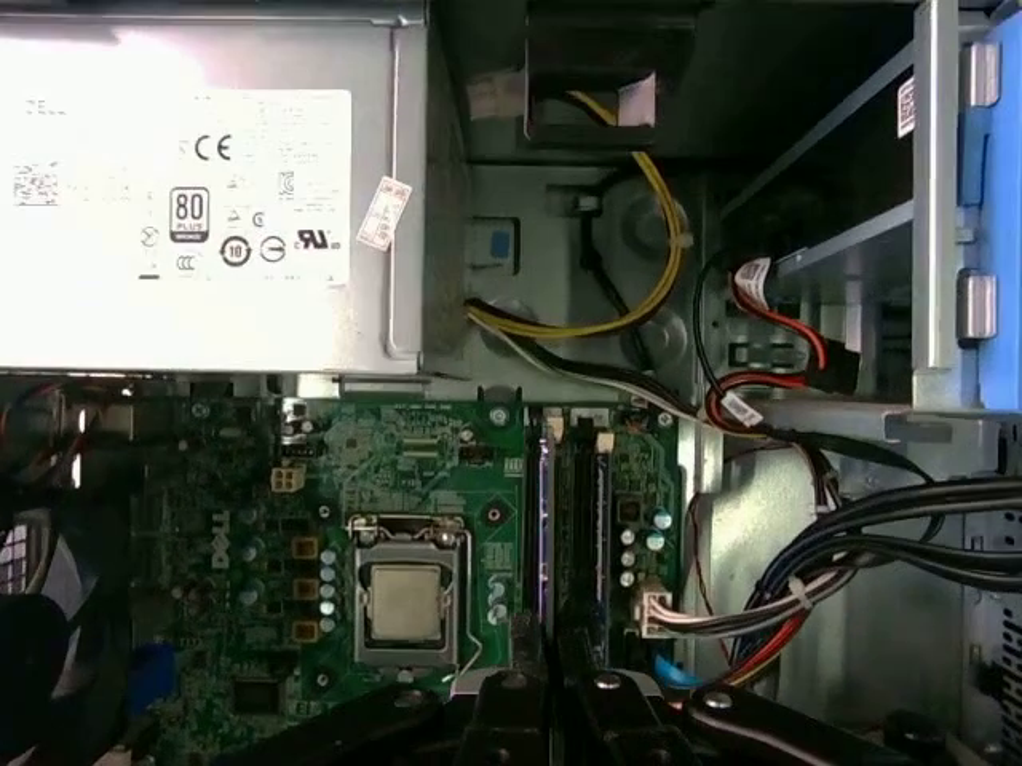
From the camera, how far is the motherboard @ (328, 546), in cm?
27.8 centimetres.

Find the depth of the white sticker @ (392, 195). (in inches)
5.4 inches.

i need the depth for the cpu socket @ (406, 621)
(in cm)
27.3 centimetres.

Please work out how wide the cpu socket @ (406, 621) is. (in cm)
4.5 centimetres.

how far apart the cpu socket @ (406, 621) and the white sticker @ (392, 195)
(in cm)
19.8 centimetres.

